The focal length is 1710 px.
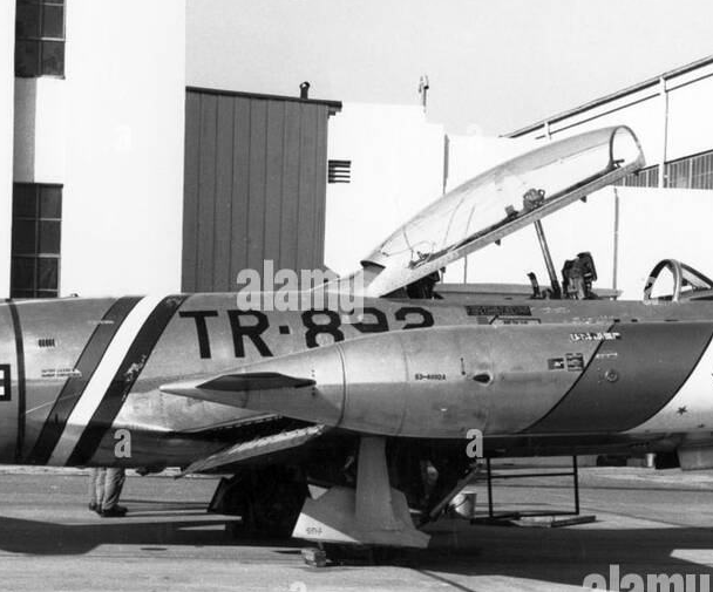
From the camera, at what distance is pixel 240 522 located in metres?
16.5

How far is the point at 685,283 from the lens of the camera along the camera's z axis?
55.7 ft

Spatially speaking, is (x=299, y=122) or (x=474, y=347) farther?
(x=299, y=122)

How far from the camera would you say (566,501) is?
23174mm

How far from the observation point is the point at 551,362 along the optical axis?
12.6 metres

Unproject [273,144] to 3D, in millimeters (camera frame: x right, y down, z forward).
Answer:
(-1671, -3050, 34478)

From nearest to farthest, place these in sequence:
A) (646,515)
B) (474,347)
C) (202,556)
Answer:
(474,347) < (202,556) < (646,515)

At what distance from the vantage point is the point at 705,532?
18.5 metres

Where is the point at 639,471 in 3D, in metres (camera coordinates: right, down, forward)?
(5.36, 3.33, 32.39)

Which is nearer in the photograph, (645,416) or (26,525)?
(645,416)

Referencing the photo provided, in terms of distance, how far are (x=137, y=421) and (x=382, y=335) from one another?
2757 mm

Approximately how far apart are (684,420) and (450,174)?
2626cm

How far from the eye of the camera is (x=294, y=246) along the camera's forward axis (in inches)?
1352

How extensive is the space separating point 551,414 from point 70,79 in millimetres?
17655

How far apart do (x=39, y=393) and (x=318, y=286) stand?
10.7 ft

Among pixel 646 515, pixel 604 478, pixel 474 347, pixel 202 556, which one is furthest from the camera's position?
pixel 604 478

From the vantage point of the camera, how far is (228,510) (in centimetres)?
1651

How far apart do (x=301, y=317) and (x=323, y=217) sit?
63.9 feet

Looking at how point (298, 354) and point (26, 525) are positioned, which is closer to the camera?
point (298, 354)

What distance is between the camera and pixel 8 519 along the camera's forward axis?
59.0ft

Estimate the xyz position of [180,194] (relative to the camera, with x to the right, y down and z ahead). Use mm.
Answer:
(-2987, -1725, 28826)

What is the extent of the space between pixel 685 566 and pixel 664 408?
276cm

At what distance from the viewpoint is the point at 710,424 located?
42.5 feet
